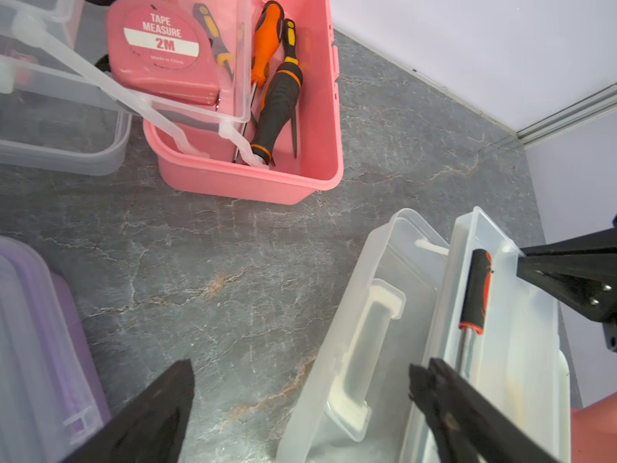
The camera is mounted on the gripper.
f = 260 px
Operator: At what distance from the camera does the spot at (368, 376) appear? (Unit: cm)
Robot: Around 28.7 cm.
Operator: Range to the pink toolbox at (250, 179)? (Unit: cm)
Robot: Around 20.8 cm.
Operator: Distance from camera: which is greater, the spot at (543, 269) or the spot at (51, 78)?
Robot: The spot at (543, 269).
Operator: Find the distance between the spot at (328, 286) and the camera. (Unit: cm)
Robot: Around 28.8 cm.
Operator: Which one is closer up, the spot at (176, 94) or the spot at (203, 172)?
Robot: The spot at (176, 94).
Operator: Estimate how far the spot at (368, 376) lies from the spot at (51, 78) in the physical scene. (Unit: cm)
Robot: Around 33.5 cm.
